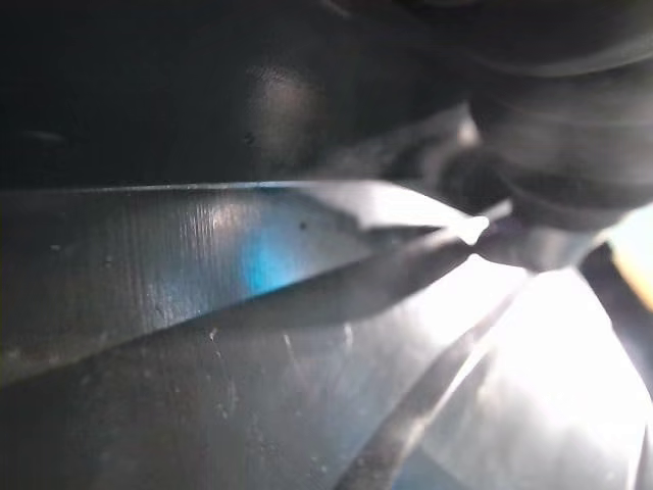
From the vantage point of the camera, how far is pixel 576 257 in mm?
106

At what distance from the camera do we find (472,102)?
3.50 inches

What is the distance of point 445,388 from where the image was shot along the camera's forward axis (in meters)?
0.13

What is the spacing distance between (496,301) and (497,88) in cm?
9.9

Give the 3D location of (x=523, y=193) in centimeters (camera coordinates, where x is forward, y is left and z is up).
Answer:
(9.9, -6.0, 1.9)

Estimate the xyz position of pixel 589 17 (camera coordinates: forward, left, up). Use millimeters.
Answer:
(101, -83, 78)

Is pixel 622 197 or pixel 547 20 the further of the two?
pixel 622 197

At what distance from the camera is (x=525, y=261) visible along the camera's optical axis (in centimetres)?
11.9

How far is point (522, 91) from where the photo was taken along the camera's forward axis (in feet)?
0.24

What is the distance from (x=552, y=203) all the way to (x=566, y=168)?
0.048ft

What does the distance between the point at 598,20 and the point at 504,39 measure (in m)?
0.07

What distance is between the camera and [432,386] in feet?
0.43

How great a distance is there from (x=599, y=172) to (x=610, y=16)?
0.207 feet

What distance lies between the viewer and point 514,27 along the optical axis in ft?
0.21

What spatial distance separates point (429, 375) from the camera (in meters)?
0.14

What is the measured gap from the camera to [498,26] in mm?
66

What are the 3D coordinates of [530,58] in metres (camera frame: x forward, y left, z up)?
(0.066, -0.041, 0.041)

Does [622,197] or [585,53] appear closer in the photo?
[585,53]

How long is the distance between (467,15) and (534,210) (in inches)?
2.43
